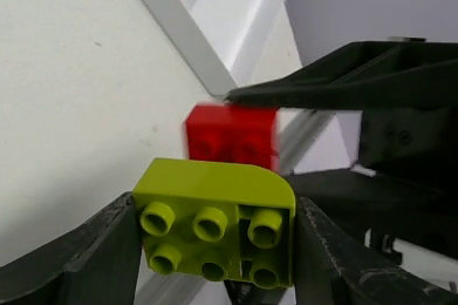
Q: If the green lego located at x=214, y=219 were slid to the red lego located at x=223, y=133, which way would it move in the image, down or up?
A: Up
Q: Does the green lego located at x=214, y=219 have a width above 9 cm? Write 1 for yes and 0 for no.
A: 0
